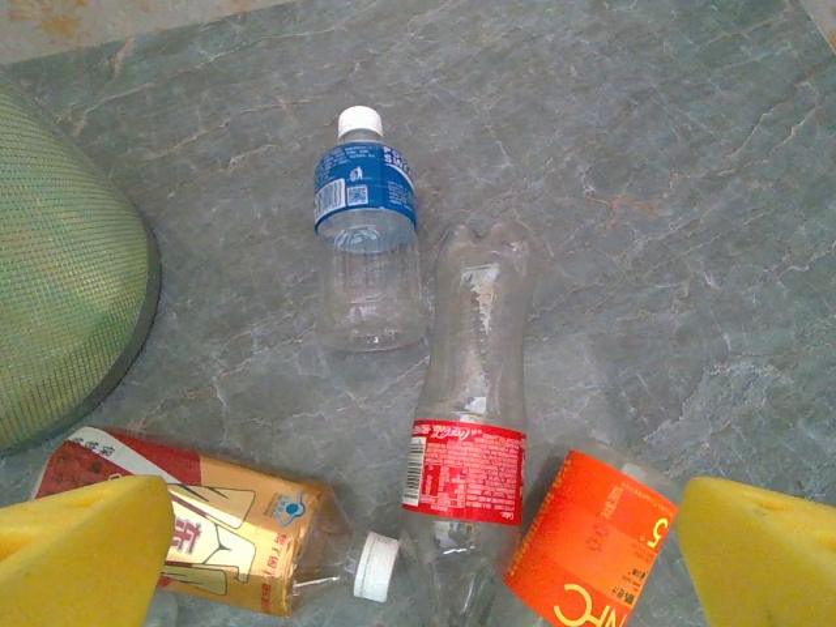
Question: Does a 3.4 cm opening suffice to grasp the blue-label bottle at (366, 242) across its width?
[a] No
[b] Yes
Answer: [a] No

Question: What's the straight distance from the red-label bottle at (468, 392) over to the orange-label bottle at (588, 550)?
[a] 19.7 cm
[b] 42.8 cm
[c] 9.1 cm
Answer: [c] 9.1 cm

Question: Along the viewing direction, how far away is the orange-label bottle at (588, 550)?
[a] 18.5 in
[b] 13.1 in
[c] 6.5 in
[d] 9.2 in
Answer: [d] 9.2 in

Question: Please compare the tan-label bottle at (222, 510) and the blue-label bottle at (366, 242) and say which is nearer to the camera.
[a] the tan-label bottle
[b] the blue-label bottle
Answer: [a] the tan-label bottle

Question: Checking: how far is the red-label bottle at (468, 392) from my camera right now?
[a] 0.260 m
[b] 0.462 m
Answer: [a] 0.260 m

